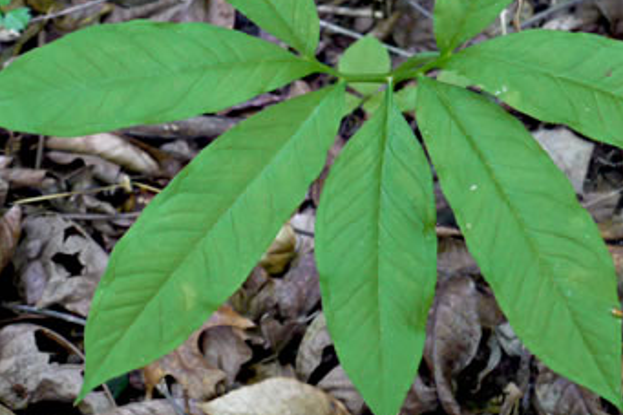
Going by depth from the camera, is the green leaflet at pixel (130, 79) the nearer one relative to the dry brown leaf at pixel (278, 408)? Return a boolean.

true

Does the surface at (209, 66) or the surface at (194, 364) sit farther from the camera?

surface at (194, 364)

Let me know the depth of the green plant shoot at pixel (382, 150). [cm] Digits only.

47.3

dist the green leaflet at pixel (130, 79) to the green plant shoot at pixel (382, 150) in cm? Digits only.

10.1

